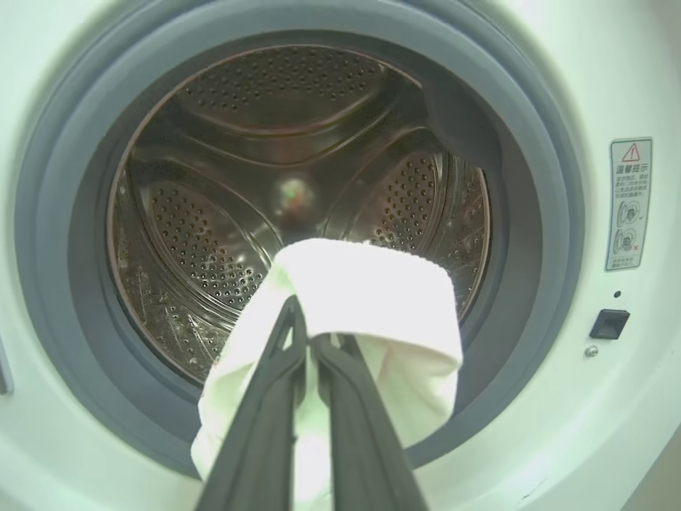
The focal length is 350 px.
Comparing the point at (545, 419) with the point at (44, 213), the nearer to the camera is the point at (44, 213).
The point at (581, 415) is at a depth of 27 cm.
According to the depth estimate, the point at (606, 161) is 20 cm from the camera.
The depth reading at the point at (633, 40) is 17 cm.
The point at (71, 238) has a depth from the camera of 17 cm.
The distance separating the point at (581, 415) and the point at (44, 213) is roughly 37 cm.
